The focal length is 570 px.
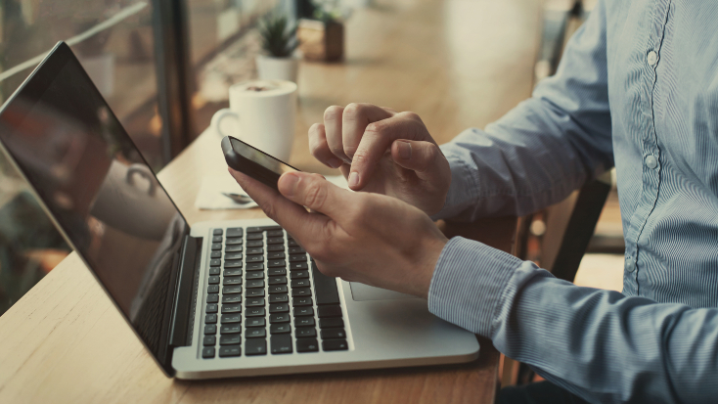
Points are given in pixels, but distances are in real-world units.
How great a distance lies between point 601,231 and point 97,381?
2.01 meters

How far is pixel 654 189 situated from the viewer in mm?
667

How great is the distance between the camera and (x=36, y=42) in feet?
3.72

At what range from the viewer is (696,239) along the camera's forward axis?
61 cm

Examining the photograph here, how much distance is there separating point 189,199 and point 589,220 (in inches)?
24.2

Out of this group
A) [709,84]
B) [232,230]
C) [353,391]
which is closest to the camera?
[353,391]

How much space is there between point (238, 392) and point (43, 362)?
190mm

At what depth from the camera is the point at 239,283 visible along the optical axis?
0.59 meters

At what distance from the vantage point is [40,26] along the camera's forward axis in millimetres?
1146

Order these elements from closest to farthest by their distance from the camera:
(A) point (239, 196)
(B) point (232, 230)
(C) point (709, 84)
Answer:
(C) point (709, 84), (B) point (232, 230), (A) point (239, 196)

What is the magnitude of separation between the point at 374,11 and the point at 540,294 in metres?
1.94

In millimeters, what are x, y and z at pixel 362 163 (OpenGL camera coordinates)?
(4, 43, -643)

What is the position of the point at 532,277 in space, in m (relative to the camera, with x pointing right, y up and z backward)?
(0.16, -0.07, -0.52)

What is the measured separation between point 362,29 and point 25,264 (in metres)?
1.31

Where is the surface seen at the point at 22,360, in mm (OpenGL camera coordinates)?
(-306, -144, -511)

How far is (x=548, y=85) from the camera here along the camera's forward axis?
3.02ft

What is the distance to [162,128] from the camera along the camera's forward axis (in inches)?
70.8

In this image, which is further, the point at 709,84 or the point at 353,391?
the point at 709,84

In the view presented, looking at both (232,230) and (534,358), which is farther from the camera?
(232,230)

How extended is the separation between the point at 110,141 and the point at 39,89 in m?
0.11

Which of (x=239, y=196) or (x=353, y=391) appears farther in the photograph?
(x=239, y=196)

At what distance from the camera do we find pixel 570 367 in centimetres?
49

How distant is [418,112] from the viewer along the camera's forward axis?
1.23 meters
